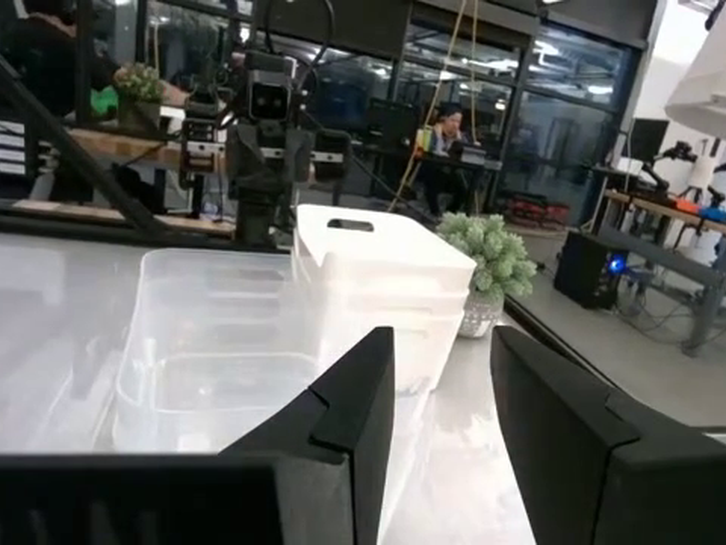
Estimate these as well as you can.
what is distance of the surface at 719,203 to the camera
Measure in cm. ~292.1 cm.
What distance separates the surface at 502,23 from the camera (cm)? ~380.8 cm.
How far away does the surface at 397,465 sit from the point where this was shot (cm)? ~36.2 cm.
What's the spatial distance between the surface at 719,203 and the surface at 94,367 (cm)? ~355.1 cm.
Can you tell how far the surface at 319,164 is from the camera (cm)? ~58.6 cm.
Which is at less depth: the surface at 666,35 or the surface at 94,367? The surface at 94,367.
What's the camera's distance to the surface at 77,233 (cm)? ~71.1 cm.
